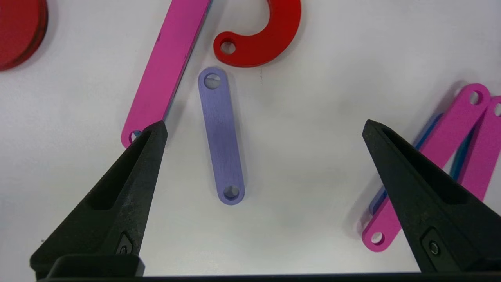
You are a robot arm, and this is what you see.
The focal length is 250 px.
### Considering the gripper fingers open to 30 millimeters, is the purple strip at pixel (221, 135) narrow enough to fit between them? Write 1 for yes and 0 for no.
1

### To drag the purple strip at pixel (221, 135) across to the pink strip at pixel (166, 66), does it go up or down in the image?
up

